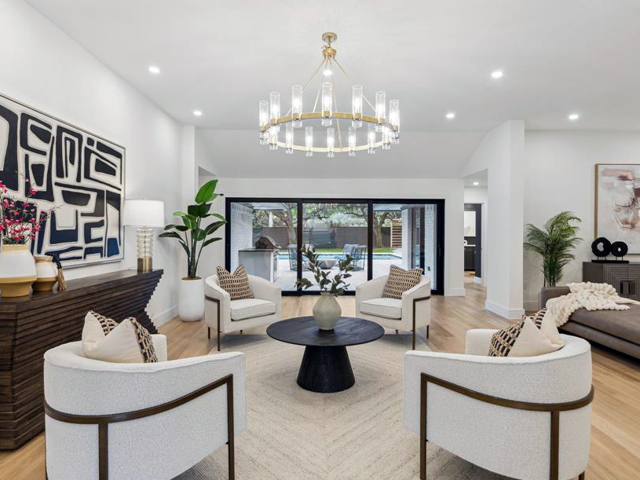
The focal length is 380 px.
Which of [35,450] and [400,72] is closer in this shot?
[35,450]

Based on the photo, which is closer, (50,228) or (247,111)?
(50,228)

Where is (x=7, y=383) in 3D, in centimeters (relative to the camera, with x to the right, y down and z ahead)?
(-182, 84, 226)

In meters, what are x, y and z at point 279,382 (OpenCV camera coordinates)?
(-0.33, 1.20, 3.21)

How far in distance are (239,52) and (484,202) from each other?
25.5 feet

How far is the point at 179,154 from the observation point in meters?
5.84

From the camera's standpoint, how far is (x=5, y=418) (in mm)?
2266

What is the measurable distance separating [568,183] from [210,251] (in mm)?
6255

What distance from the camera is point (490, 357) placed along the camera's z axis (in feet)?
5.74

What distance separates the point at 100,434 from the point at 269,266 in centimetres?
608

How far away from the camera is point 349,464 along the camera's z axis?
2.08 metres

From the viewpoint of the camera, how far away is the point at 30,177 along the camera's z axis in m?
2.81

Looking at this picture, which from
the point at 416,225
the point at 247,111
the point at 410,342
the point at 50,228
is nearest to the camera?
the point at 50,228

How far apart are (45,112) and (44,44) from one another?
0.53 m

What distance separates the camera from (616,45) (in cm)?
328

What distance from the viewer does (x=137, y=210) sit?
405cm

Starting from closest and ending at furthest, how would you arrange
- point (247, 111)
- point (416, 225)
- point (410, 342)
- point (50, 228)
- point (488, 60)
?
point (50, 228) < point (488, 60) < point (410, 342) < point (247, 111) < point (416, 225)

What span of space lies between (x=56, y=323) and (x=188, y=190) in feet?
11.7

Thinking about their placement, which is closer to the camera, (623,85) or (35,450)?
(35,450)

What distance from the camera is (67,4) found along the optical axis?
9.24ft

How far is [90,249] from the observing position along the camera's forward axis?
11.6 ft

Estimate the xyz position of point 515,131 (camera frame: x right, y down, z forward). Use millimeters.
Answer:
(2864, -1587, 5498)

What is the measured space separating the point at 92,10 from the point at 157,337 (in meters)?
2.48
